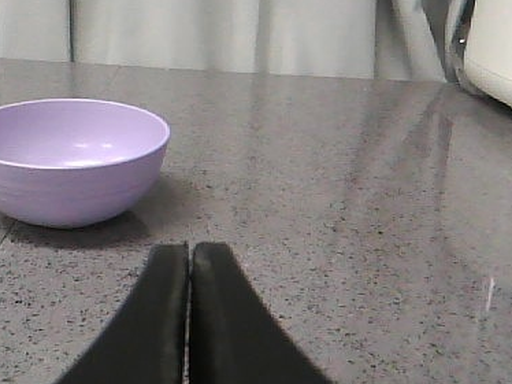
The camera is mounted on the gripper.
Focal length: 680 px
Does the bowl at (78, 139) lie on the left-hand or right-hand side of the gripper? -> left
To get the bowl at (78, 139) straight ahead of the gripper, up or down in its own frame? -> Down.
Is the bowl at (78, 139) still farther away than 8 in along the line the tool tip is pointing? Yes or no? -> Yes.
